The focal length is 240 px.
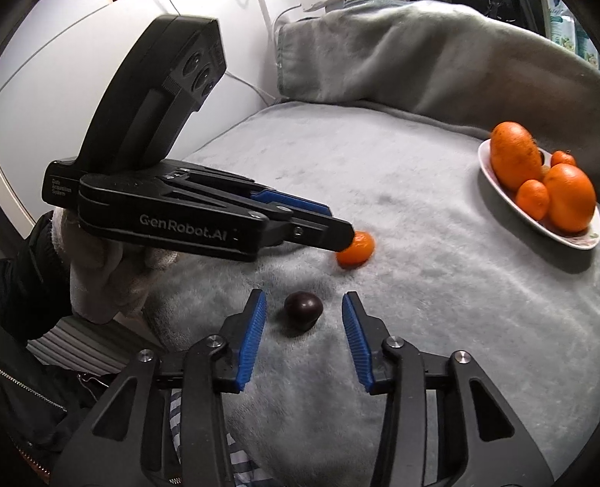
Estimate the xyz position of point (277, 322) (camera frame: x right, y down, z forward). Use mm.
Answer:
(-15, 52, 148)

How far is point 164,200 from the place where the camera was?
6.9 centimetres

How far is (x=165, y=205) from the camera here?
0.070 metres

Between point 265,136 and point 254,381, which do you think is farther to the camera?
point 265,136

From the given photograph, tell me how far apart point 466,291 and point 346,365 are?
0.304ft

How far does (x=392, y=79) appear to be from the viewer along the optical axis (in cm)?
28.9

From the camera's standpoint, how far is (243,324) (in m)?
0.093

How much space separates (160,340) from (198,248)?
13.4 centimetres

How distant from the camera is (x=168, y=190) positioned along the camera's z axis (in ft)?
0.259

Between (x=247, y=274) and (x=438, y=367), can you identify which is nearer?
(x=438, y=367)

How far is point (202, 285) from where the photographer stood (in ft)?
0.594

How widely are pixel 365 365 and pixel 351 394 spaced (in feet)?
0.171

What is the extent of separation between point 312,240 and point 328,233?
1.2 centimetres

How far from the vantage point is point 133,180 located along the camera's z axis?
0.250 ft

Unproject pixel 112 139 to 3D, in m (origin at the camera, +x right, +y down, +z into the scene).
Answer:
(-0.077, -0.042, 0.066)

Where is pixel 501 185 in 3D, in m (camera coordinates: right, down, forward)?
(0.201, -0.056, 0.165)

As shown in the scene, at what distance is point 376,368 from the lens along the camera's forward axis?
0.069m

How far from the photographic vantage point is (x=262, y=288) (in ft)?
0.551

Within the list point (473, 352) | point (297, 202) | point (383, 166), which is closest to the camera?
point (473, 352)

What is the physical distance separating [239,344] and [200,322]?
0.316 feet

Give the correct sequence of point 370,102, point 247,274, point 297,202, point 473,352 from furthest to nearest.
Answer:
point 370,102 > point 247,274 > point 297,202 > point 473,352

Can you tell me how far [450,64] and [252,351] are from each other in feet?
1.285
